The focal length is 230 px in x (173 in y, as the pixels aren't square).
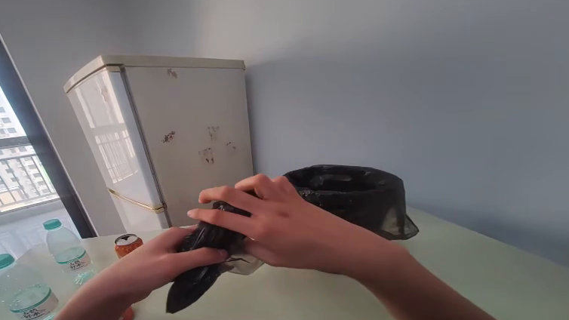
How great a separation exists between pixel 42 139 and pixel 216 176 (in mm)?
1132

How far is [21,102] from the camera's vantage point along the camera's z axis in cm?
93.8

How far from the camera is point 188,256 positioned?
0.586 ft

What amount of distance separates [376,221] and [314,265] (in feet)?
0.76

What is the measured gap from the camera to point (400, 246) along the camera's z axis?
24.2 centimetres

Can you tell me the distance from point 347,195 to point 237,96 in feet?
2.35

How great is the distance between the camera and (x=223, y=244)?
0.720 feet

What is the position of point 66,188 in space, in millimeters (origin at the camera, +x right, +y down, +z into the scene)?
(-1369, 216, 1137)

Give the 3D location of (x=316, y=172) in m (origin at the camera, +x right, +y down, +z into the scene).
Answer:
(0.064, 0.041, 0.583)

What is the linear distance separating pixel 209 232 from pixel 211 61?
2.691ft

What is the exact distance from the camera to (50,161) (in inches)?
42.28

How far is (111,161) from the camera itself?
101.3 centimetres

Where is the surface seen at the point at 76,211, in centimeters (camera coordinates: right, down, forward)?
(-137.3, 44.3, 120.0)

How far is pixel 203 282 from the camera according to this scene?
7.57 inches

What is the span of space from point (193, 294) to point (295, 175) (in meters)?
0.40

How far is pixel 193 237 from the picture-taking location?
213mm

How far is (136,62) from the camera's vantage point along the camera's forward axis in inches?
23.65
